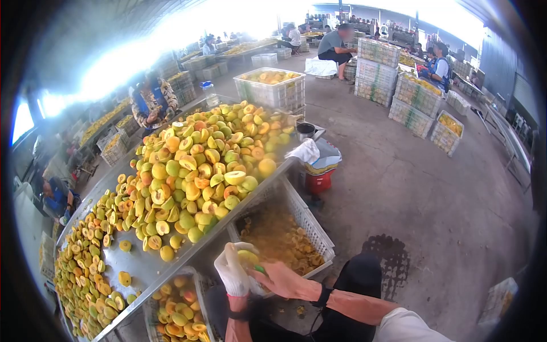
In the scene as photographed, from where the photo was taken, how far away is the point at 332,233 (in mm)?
1035

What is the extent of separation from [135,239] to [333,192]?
1259 millimetres

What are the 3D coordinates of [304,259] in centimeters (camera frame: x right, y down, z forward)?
(12.8, 43.0, 77.9)

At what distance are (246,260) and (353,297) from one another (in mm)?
256

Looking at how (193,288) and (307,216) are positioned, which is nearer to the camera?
(193,288)

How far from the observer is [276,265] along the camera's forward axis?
36.0 cm

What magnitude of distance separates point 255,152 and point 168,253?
585 mm

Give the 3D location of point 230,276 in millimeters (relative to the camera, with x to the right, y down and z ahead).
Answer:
(-99, 218, 307)

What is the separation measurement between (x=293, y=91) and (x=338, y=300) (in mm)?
1358

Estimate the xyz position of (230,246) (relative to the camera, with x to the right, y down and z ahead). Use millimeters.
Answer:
(-96, 150, 322)

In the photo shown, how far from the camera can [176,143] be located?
0.67m

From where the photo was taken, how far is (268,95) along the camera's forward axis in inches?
45.65

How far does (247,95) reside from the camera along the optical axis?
4.613 ft

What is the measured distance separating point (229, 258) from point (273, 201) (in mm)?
819

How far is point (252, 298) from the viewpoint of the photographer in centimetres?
35.9

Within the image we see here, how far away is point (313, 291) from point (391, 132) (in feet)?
6.66

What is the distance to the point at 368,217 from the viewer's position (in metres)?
1.02

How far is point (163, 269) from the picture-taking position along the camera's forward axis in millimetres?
475

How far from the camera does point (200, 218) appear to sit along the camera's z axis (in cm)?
54.8
